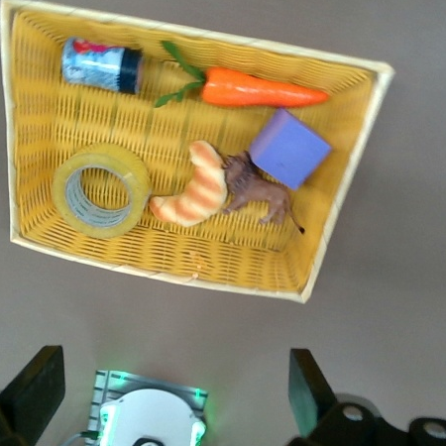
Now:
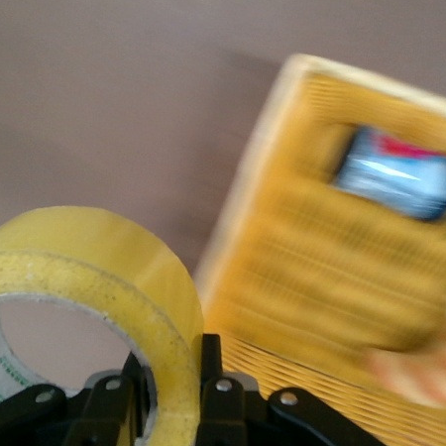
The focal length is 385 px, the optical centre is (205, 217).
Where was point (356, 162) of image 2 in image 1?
[66, 61]
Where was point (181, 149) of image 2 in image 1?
out of view
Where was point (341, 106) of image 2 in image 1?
[54, 28]
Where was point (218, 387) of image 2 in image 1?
on the gripper
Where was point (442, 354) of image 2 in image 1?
[191, 189]
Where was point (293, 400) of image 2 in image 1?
on the gripper
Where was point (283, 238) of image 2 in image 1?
[68, 128]
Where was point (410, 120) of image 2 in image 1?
[87, 28]
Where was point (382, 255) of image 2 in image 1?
[133, 127]
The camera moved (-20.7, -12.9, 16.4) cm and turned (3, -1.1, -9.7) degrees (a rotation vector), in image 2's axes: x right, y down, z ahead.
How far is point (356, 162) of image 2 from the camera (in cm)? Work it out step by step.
In image 1: (66, 61)
Lens distortion: small
Without the rotation = (66, 61) rotated by (-3, 1.1, 9.7) degrees = (103, 65)
Shift in x = 103 - 356 = -253 px
Pixels from centre = 103 - 205 = -102 px
Depth = (focal length * move right - pixels from centre * move ahead) / shift = (385 * (-20.7) - (-102) * 16.4) / (-253) = (-7969.5 - (-1672.8)) / (-253) = -6296.7 / (-253) = 24.9 cm
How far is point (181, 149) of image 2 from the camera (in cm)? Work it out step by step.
In image 1: out of view, so can't triangulate
Depth by eye ≈ 30.8 cm
